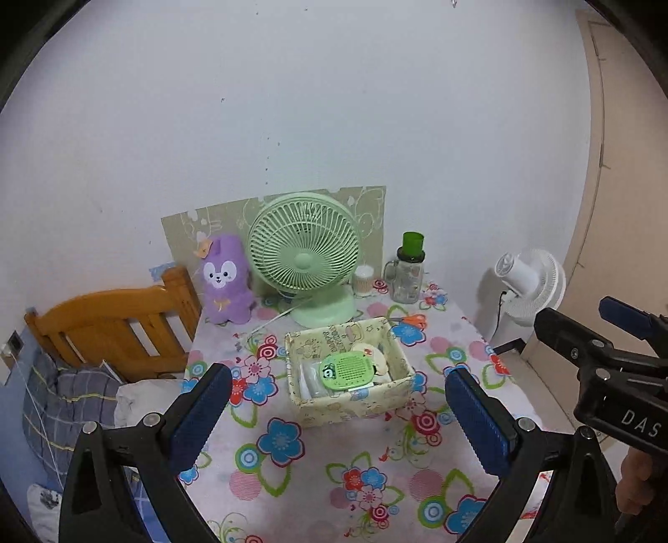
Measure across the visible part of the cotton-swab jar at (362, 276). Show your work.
Actual size ≈ 9.2 cm
Edges: (361, 297), (364, 264)
Size in pixels = sqrt((364 - 361)^2 + (297 - 264)^2) = 33 px
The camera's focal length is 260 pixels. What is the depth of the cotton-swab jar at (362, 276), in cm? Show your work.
Depth = focal length * actual size / size in pixels = 260 * 9.2 / 33 = 72.5 cm
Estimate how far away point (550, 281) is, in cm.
64.2
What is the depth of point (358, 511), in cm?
27.9
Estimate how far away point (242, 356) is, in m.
0.54
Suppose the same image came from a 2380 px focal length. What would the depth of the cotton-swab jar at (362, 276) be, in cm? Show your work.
Depth = focal length * actual size / size in pixels = 2380 * 9.2 / 33 = 663.5 cm
